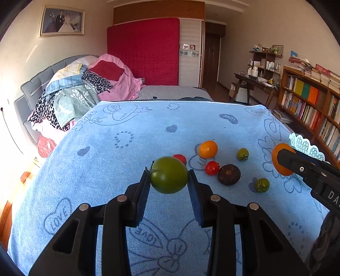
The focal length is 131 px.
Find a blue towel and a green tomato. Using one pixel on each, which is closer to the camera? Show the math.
Blue towel: at (127, 148), depth ~ 28.2 cm
Green tomato: at (169, 174), depth ~ 10.2 cm
Compare the depths: 10.2 < 28.2
Closer to the camera: green tomato
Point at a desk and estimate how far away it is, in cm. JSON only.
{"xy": [254, 83], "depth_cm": 154.5}
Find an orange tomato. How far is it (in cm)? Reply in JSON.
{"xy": [207, 149], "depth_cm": 25.1}
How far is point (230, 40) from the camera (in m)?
3.01
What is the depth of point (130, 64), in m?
2.63
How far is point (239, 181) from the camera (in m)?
0.21
